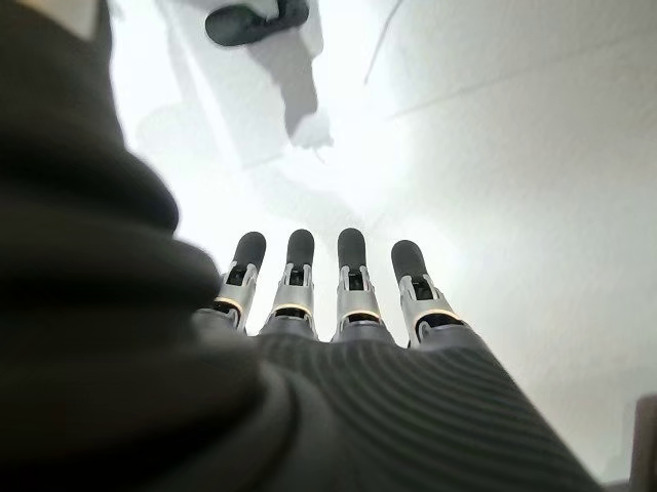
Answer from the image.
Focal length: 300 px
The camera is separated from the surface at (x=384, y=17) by 20 in.
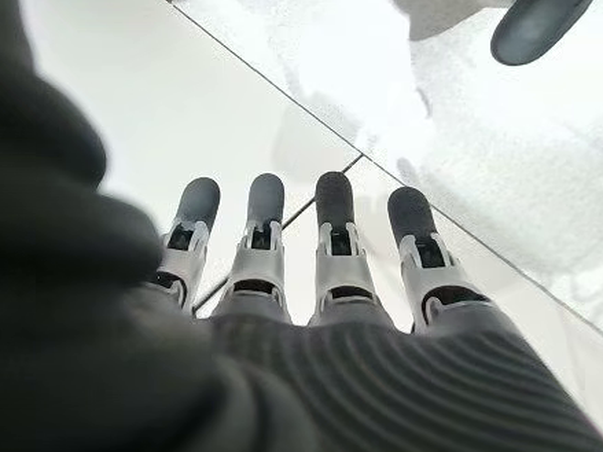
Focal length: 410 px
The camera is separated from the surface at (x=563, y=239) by 21 in.
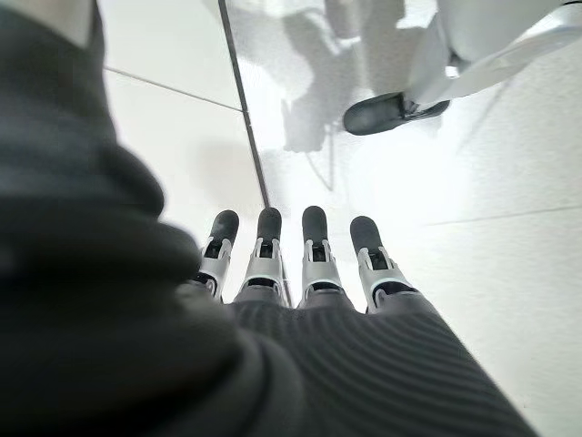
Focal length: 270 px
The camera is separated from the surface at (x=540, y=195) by 17 in.
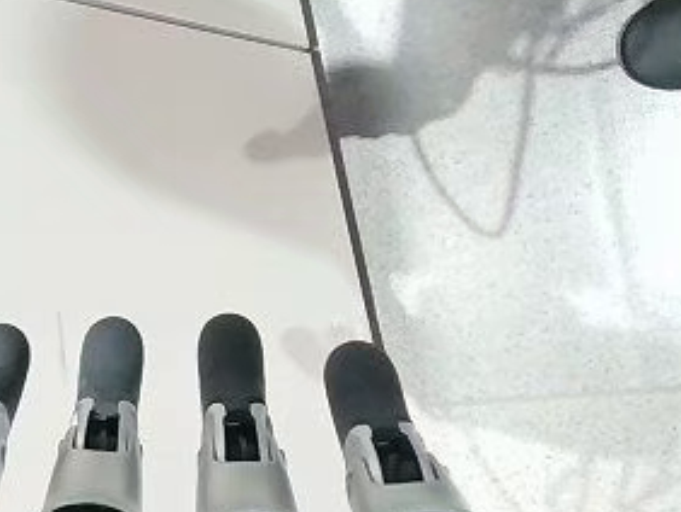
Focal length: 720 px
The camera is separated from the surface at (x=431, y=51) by 23 in.
